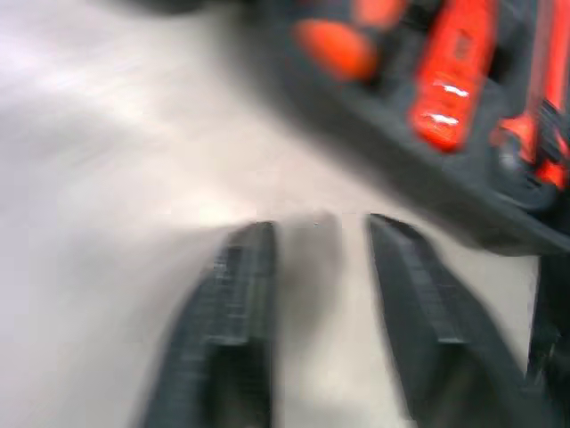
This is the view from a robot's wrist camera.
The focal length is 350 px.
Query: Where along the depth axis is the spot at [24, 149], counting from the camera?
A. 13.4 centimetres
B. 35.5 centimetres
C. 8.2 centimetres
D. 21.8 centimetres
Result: C. 8.2 centimetres
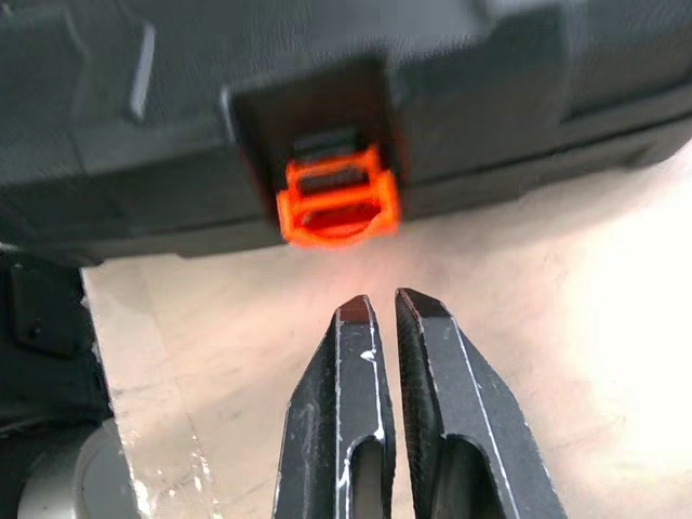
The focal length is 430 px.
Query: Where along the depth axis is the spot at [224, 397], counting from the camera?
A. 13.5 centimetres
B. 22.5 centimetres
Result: A. 13.5 centimetres
